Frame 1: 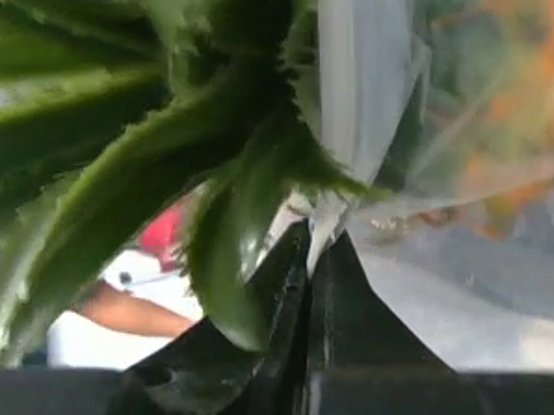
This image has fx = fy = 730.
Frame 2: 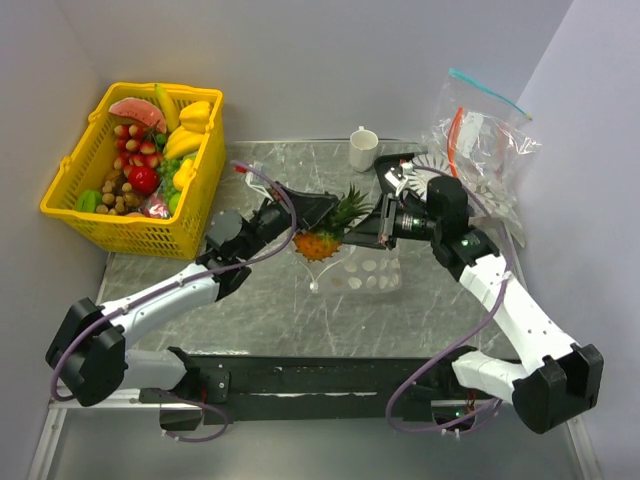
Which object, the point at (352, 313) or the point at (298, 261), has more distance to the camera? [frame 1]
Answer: the point at (298, 261)
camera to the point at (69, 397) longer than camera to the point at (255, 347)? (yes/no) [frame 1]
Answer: no
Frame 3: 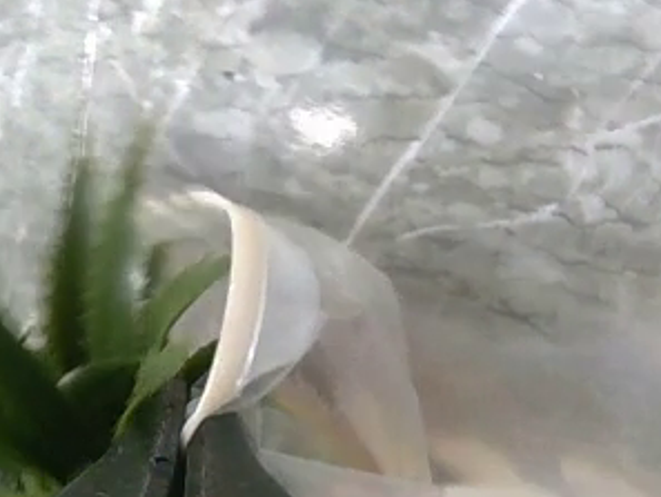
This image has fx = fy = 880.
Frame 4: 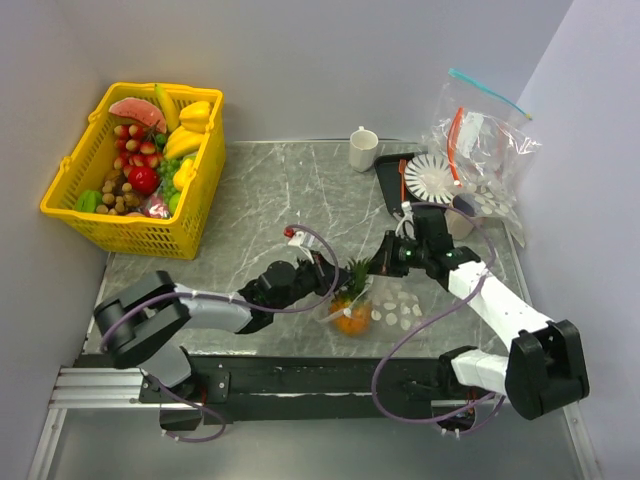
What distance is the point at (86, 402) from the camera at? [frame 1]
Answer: about 1.4 in
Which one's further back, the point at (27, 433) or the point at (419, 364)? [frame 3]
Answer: the point at (419, 364)
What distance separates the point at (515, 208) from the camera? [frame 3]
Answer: about 8.9 in
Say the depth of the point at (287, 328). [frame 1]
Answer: about 3.6 in
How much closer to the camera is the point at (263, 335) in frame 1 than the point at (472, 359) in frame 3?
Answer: 6.0 in
